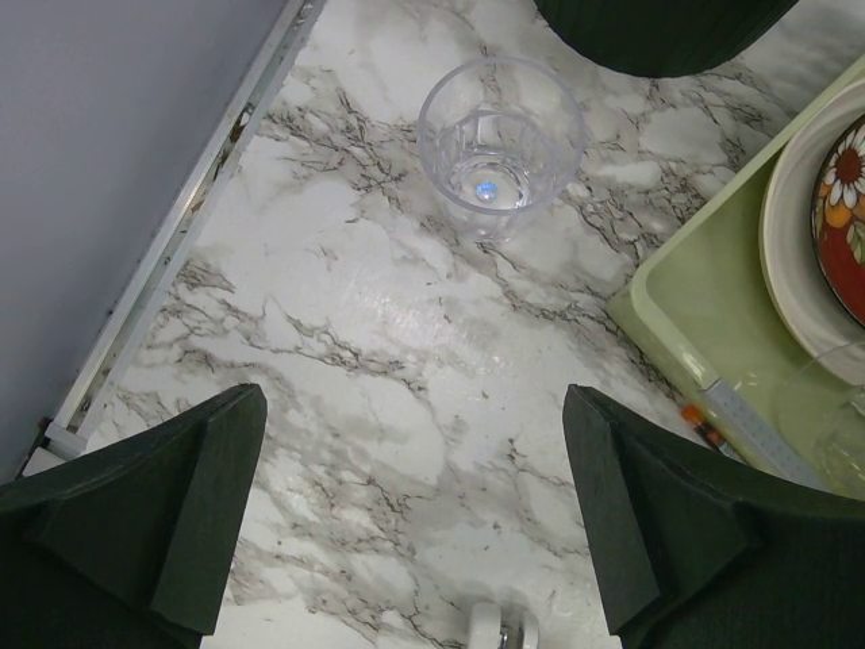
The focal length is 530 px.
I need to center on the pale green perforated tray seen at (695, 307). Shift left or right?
right
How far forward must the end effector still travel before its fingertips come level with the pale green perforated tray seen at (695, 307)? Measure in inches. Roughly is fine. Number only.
6
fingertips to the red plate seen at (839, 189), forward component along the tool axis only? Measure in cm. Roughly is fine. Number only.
19
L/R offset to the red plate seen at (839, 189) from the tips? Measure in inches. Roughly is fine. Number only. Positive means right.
10
